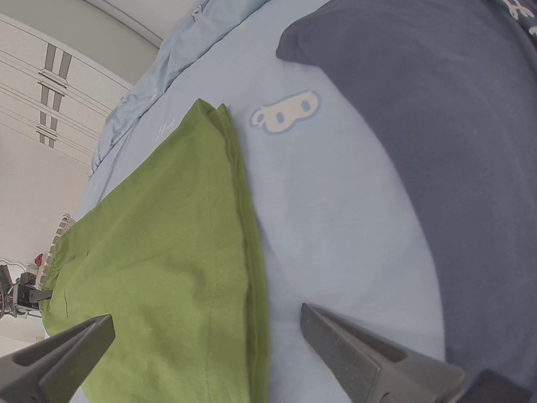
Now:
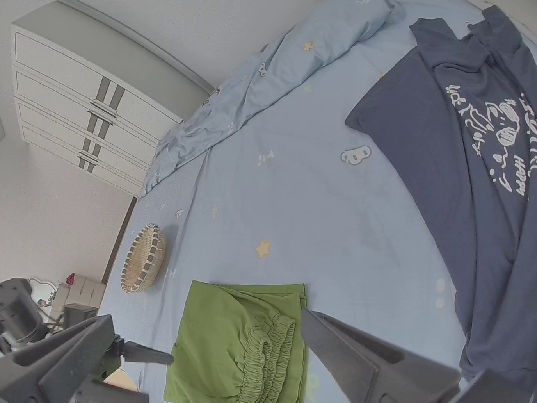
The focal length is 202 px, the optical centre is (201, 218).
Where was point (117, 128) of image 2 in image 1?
[69, 99]
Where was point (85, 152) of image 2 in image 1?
[43, 127]
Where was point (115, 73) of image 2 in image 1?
[61, 39]
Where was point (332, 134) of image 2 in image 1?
[251, 79]
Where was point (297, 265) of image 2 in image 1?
hidden
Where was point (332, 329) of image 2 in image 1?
on the gripper
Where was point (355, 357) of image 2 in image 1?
on the gripper
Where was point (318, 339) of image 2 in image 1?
on the gripper
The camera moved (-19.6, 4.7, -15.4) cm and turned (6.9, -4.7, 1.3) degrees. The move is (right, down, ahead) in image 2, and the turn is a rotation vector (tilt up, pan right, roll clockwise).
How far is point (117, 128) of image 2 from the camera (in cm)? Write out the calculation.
Same point in image 1: (69, 99)
Lens distortion: too large to triangulate
Estimated depth ≈ 158.8 cm
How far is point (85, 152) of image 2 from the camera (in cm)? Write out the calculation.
Same point in image 1: (43, 127)
Lens distortion: too large to triangulate
Estimated depth ≈ 200.2 cm
